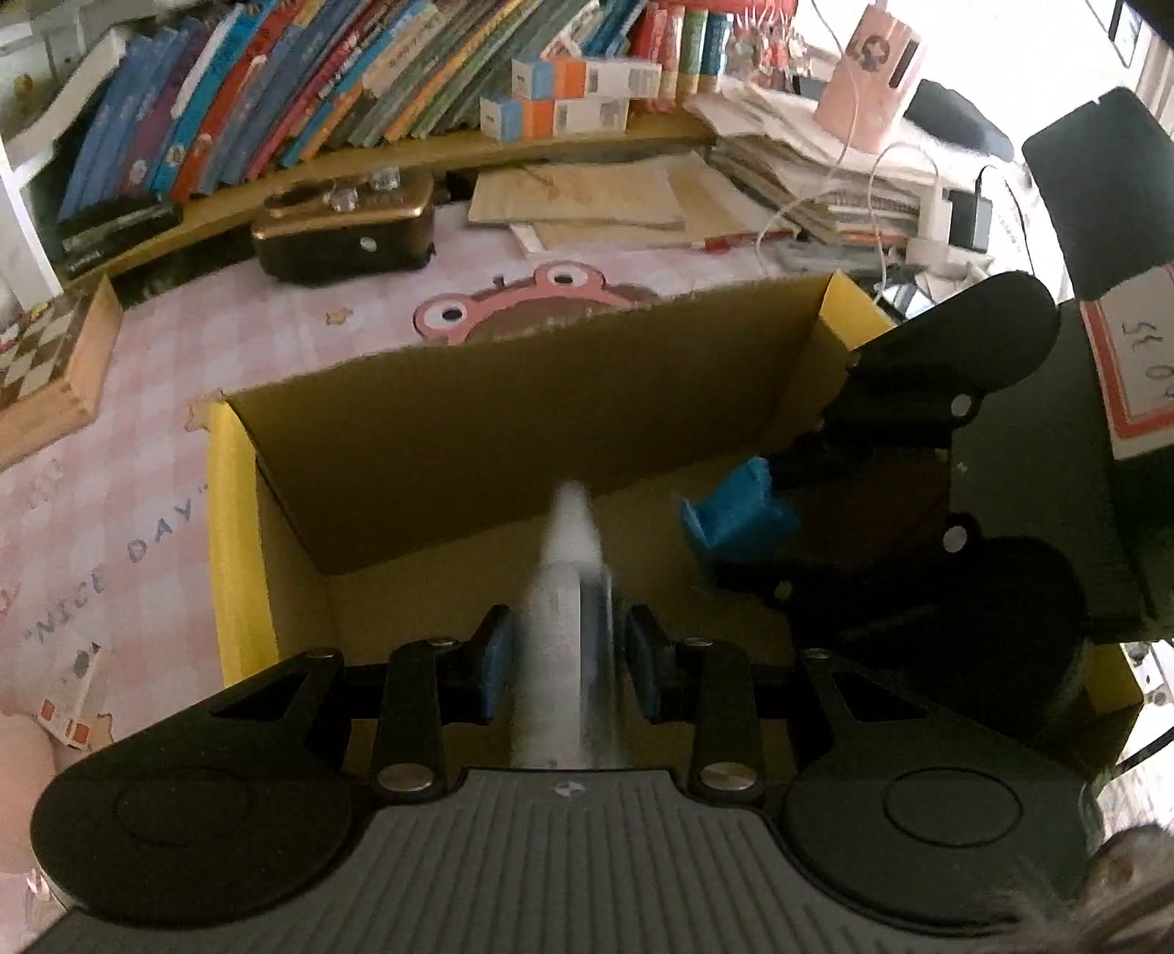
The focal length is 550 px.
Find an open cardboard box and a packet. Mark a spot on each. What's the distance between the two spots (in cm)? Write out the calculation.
Open cardboard box: pixel (514, 397), depth ≈ 18.5 cm
Packet: pixel (734, 518), depth ≈ 19.4 cm
Offset across the image ≈ 8.9 cm
Depth offset = 19.4 - 18.5 = 0.9 cm
Total distance = sqrt(offset across the image^2 + depth offset^2) = sqrt(8.9^2 + 0.9^2) = 8.9 cm
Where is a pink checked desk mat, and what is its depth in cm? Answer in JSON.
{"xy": [147, 412], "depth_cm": 28.3}
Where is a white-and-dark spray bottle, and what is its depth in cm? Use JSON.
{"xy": [569, 588], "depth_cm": 13.7}
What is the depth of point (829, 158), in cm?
39.2
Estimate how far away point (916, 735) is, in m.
0.06
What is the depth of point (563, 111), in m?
0.45
